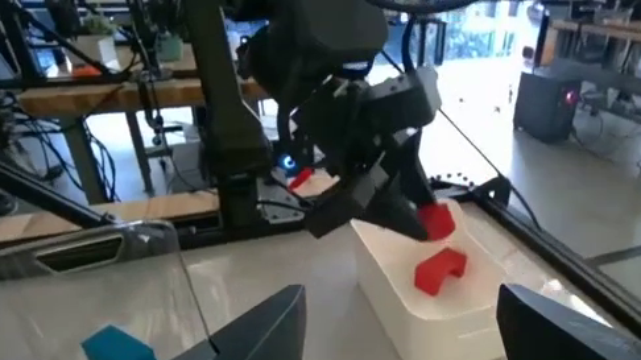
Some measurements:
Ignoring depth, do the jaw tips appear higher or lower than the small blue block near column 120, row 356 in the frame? Higher
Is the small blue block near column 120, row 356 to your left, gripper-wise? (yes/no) Yes
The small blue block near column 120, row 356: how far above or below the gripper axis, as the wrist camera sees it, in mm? down by 174
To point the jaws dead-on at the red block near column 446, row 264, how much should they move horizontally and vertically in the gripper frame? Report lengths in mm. right by 75; down by 154
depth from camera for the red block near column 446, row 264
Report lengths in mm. 502
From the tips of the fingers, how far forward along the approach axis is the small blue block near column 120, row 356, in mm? 212
